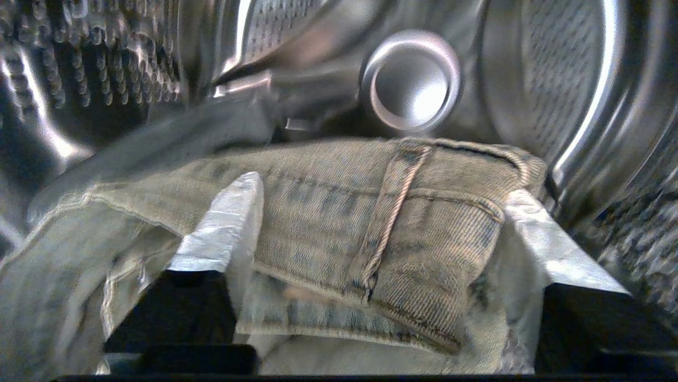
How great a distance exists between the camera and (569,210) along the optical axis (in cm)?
40.5

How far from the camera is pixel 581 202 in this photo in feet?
1.307

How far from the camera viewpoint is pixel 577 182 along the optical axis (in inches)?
15.72
